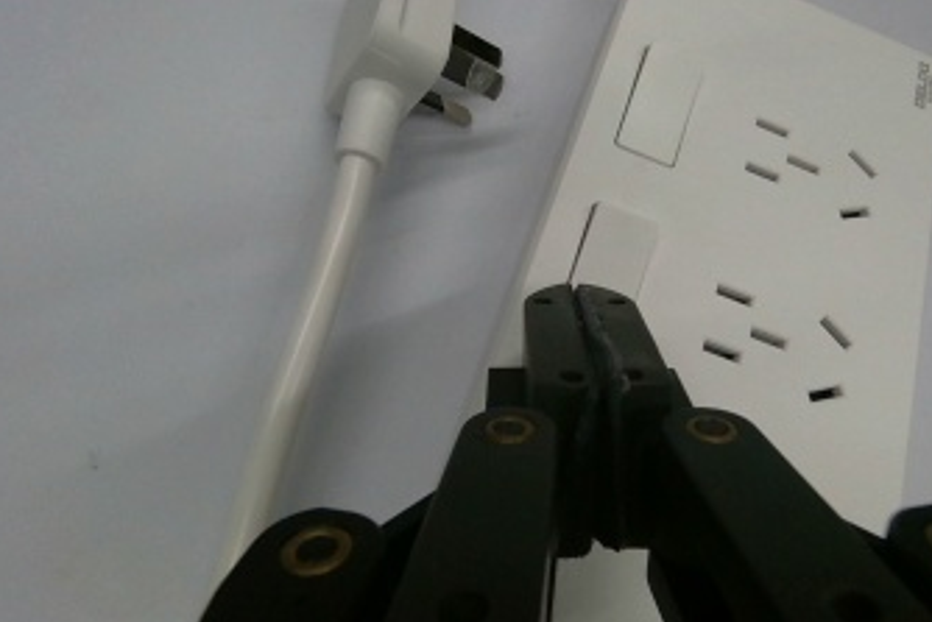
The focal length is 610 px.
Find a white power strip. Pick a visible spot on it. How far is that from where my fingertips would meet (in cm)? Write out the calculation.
Where the fingertips would meet: at (587, 343), depth ≈ 11.2 cm
White power strip: at (740, 205), depth ≈ 13.1 cm
Ahead = object depth − fingertip depth = 13.1 − 11.2 = 1.9 cm
Right of the fingertips ≈ 3.5 cm
Down from the fingertips ≈ -2.9 cm
Distance = √(ahead² + right² + down²) = √(1.9² + 3.5² + (-2.9)²) = 4.9 cm
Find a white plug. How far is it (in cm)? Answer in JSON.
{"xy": [403, 46], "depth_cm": 11.9}
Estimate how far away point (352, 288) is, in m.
0.136
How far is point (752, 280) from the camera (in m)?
0.126
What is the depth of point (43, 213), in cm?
12.9
